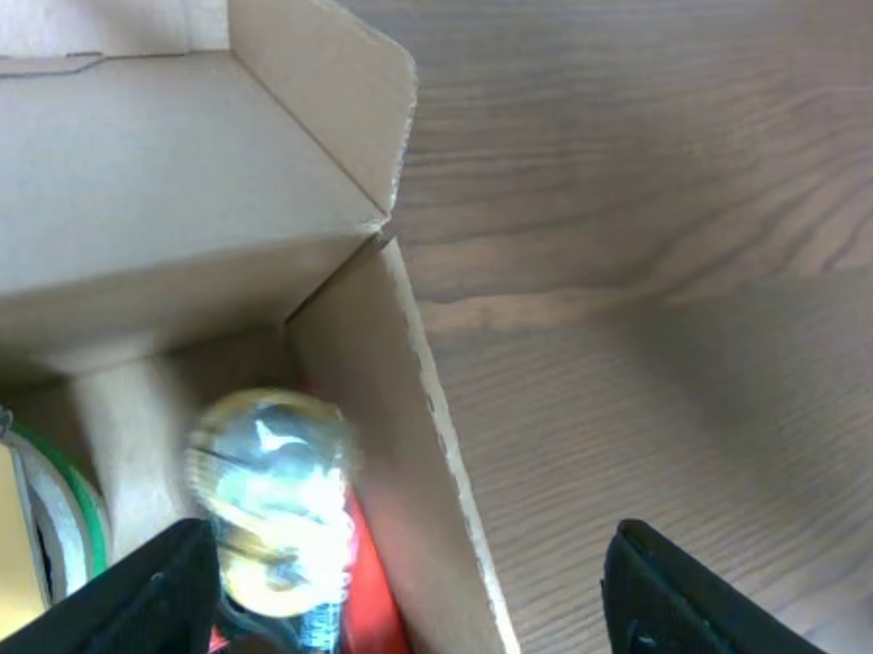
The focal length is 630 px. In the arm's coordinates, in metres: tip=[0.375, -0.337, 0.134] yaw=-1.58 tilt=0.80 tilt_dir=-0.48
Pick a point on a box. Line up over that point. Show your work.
Box: pixel (94, 158)
Going straight down, the gripper lands at: (229, 515)
Error right in the picture ≈ -0.053 m
Error up in the picture ≈ 0.090 m
Picture right, in the arm's axes = (cos(yaw), sin(yaw)) = (cos(-1.58), sin(-1.58)) = (-0.009, -1.000)
Picture up, in the arm's axes = (-sin(yaw), cos(yaw)) = (1.000, -0.009)
Move = error right × picture right + error up × picture up = -0.053 × (-0.009, -1.000) + 0.090 × (1.000, -0.009) = (0.090, 0.052) m
New position = tip + move = (0.375, -0.337) + (0.090, 0.052) = (0.465, -0.285) m
Length of the move = √(0.090² + 0.052²) = 0.104 m
Already lined up (within 0.02 m)? 0.104 ≥ 0.02, so no
